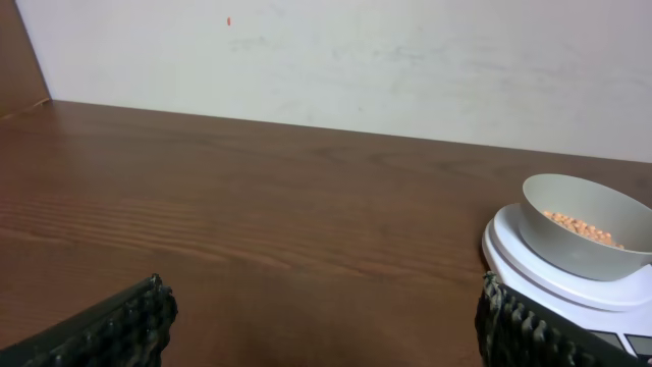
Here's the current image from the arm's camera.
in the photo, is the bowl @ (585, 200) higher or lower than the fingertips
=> higher
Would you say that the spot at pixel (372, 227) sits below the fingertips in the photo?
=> no
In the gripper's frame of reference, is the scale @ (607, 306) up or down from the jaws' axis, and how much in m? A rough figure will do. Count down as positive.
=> 0.14
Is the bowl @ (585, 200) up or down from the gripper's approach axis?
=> down
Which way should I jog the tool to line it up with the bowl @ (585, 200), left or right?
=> right
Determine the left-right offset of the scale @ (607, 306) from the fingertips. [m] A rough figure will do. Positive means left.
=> -0.23
